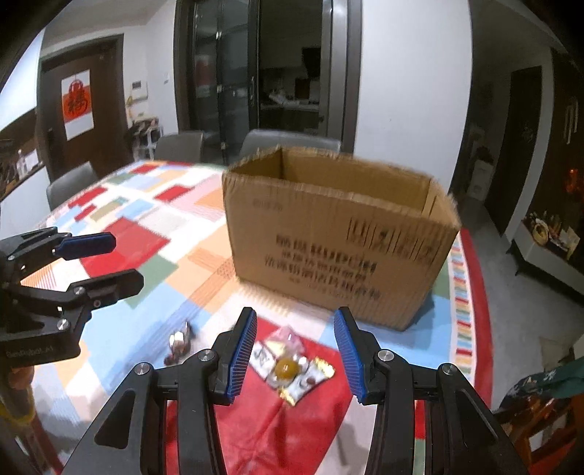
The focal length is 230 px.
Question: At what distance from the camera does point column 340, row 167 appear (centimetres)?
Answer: Around 30.1 centimetres.

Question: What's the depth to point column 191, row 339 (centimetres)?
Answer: Maybe 23.4 centimetres.

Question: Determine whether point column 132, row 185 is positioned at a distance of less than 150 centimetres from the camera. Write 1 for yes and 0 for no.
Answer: 1

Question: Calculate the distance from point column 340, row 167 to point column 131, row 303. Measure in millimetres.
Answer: Estimated: 368 millimetres.

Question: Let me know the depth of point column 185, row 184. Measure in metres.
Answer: Approximately 0.598 metres.

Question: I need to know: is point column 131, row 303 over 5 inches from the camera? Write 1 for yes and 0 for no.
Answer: 1

